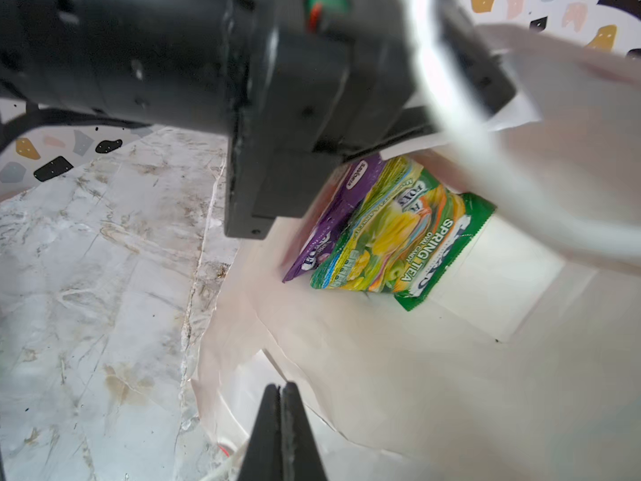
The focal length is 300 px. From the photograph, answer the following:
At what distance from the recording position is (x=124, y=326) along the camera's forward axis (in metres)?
0.307

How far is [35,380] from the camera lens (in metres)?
0.268

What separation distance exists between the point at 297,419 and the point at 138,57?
90 millimetres

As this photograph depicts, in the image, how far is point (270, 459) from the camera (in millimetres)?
66

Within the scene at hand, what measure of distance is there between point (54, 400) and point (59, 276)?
0.141 meters

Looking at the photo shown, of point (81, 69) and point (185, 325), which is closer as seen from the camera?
point (81, 69)

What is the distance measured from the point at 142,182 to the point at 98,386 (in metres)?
0.279

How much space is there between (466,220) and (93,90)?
0.961 ft

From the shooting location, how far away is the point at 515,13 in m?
0.446

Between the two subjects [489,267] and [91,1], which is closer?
[91,1]

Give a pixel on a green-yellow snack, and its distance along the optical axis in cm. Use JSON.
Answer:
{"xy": [402, 241], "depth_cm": 27.9}

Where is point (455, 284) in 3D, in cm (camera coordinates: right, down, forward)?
(12.9, 4.0, 31.5)

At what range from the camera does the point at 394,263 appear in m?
0.293

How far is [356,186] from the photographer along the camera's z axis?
0.236 meters

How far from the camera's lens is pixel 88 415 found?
0.846ft

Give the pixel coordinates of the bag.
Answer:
(462, 356)

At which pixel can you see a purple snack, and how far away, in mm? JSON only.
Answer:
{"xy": [336, 213], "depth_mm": 243}

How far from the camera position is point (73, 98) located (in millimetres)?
68

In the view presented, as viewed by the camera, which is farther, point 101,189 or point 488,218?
point 101,189

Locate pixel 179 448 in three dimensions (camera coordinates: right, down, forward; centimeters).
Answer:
(-12.4, 16.9, 25.3)
